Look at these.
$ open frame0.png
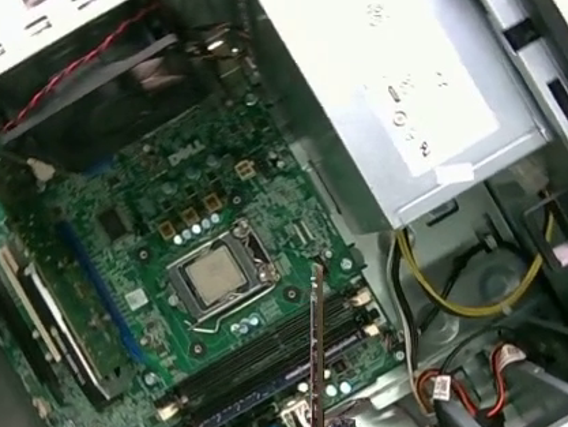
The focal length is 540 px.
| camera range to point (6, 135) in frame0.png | 23.4 cm. |
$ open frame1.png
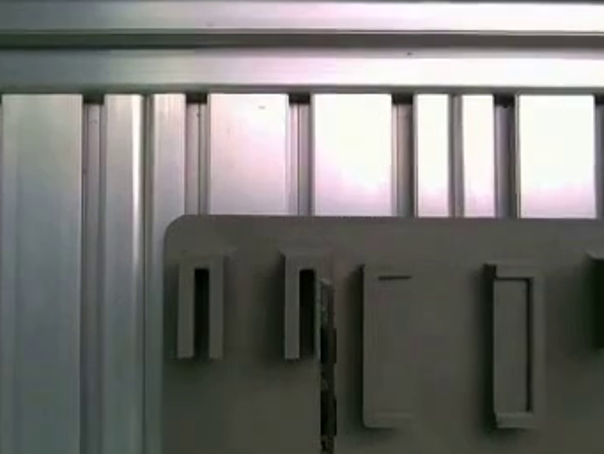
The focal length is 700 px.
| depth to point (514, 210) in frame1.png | 27.2 cm. |
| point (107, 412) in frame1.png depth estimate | 26.0 cm. |
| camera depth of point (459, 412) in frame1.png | 26.1 cm. |
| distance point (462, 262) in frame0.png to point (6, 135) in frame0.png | 29.3 cm. |
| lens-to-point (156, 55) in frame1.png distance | 26.6 cm. |
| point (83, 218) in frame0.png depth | 37.5 cm. |
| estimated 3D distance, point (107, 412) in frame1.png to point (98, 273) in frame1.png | 5.2 cm. |
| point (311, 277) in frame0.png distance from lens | 37.1 cm. |
